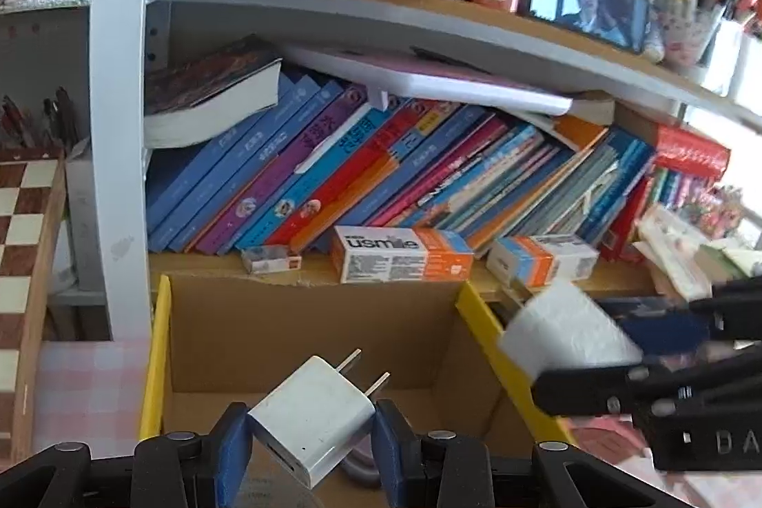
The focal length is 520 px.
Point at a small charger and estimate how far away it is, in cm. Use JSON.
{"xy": [313, 421], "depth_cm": 13.8}
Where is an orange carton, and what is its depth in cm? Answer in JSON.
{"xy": [401, 254], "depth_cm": 52.0}
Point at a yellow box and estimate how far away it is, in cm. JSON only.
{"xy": [160, 364], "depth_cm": 29.7}
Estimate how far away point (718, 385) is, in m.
0.108
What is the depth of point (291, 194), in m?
0.519
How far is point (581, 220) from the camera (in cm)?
62.6
